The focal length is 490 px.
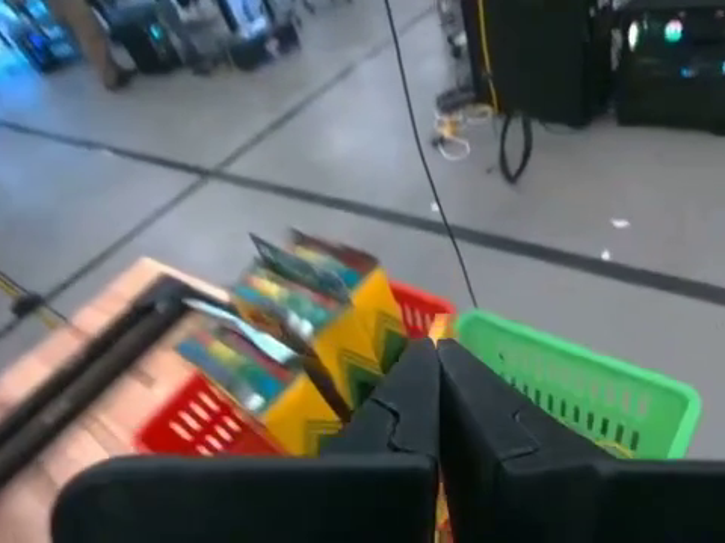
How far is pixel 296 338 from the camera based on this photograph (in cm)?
21.2

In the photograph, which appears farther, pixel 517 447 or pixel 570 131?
pixel 570 131

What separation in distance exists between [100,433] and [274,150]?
2.553 metres

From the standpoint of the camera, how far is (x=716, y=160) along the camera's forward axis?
68.99 inches

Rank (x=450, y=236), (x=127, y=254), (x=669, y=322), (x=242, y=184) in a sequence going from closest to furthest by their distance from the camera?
(x=669, y=322) → (x=450, y=236) → (x=127, y=254) → (x=242, y=184)

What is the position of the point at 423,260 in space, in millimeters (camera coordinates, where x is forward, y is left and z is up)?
(1836, -233, 42)

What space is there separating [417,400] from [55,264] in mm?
3035

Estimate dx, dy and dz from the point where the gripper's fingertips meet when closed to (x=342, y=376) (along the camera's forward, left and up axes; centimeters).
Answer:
(12.5, 2.7, -3.1)

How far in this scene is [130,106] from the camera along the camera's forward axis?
4.302 meters

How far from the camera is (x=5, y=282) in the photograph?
1.095 m

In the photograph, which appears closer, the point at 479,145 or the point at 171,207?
the point at 479,145

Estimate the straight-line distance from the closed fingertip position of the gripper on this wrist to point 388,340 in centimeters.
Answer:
14.8

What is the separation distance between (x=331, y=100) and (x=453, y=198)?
1545 mm

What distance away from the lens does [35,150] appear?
4.142 m

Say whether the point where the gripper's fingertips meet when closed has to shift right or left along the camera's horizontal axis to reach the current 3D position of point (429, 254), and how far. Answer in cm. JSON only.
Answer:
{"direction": "right", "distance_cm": 24.0}

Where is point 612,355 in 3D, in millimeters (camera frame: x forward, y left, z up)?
(1316, -698, -234)

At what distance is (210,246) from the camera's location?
2.347 metres

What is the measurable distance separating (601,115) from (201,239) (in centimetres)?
197.1

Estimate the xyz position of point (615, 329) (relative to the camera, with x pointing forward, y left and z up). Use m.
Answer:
(1.370, -0.736, -0.169)

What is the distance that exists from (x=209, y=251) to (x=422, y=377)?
2.349 meters

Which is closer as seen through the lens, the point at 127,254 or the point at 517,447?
the point at 517,447

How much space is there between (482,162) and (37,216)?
275.9 cm

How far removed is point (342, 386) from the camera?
23.3 centimetres

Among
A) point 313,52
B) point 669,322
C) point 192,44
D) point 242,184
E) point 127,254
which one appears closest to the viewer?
point 669,322

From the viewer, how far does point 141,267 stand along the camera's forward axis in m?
0.742

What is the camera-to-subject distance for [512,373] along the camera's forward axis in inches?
10.02

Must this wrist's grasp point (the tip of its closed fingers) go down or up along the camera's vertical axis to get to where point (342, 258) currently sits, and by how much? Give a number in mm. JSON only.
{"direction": "up", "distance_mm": 25}
